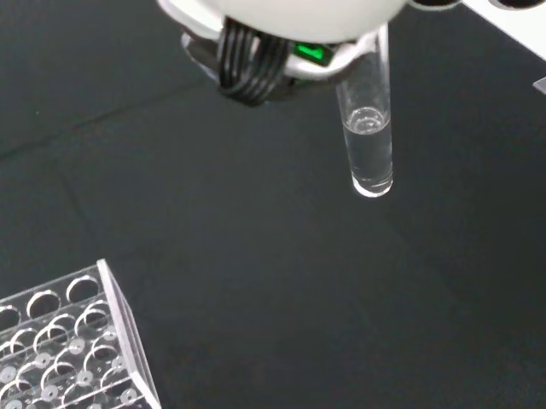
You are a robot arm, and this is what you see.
Tell me the distance from the viewpoint to point (310, 196).
460 mm.
Report the depth value at point (406, 336).
Close to 384 mm.
Find the distance between point (501, 348) and the camera.
I'd say 378 mm.
What's the distance to point (362, 228) from the camera position?
Roughly 439 mm.
I want to know how far point (137, 181) is from the camera.
About 469 mm.
Looking from the camera, how much further away is point (126, 34) than point (503, 198)?
It's 137 mm deeper.
Checking: how far is point (310, 196) from point (137, 181)?
155 mm or so.
